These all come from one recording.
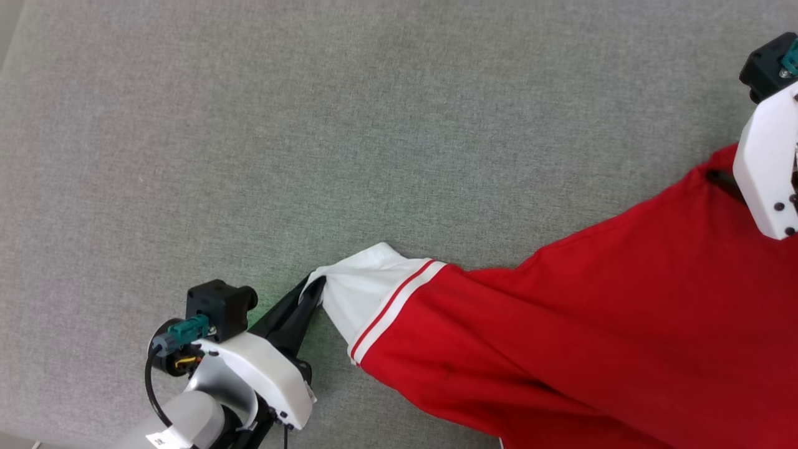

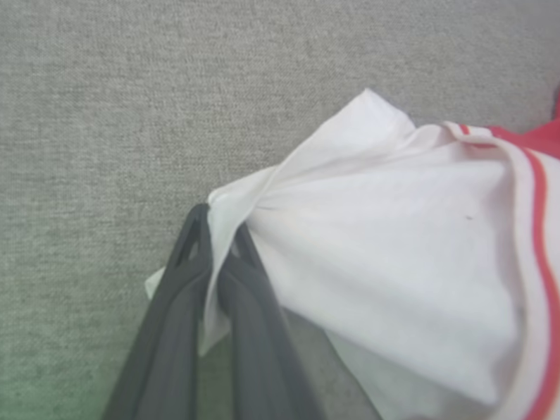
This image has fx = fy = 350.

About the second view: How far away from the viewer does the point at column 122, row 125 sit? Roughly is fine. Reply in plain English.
Depth: 4 in.
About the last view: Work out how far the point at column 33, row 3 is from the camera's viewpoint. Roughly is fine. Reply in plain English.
Approximately 4 in.
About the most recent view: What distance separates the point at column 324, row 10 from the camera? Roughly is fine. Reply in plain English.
Looks like 6 in.
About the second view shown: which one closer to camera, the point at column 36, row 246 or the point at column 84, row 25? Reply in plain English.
The closer one is the point at column 36, row 246.
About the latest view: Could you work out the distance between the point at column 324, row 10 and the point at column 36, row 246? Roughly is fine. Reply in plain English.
It's about 6 in.
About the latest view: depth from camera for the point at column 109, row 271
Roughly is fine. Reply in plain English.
Somewhere near 4 in.
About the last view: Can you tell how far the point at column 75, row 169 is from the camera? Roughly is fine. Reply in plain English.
The point at column 75, row 169 sits about 4 in away.
